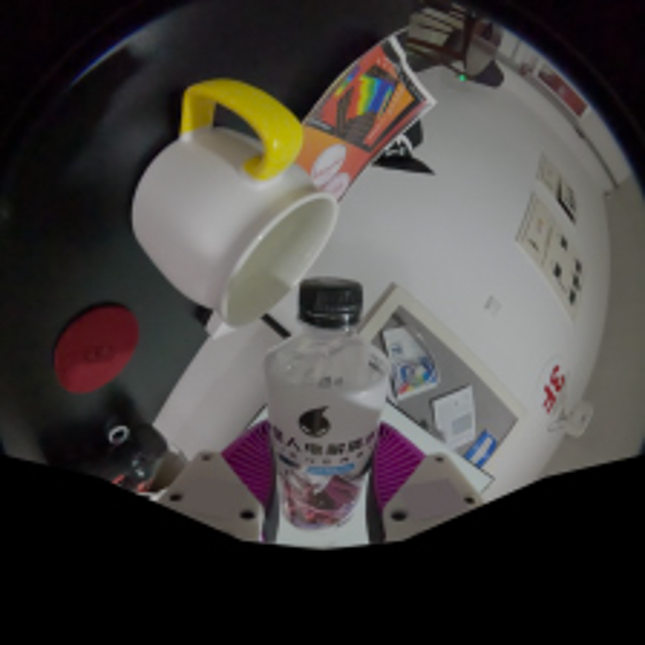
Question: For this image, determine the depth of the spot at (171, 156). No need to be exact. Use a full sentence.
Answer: The range from the camera to the spot at (171, 156) is 0.08 m.

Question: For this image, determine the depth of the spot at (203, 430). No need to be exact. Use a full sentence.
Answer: The range from the camera to the spot at (203, 430) is 1.03 m.

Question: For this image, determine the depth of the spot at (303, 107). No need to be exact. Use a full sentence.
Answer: The range from the camera to the spot at (303, 107) is 0.14 m.

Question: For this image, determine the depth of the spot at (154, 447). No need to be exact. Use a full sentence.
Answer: The range from the camera to the spot at (154, 447) is 0.23 m.

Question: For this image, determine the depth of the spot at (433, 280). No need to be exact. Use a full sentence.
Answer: The range from the camera to the spot at (433, 280) is 1.04 m.

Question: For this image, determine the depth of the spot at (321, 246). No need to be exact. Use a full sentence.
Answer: The range from the camera to the spot at (321, 246) is 0.15 m.

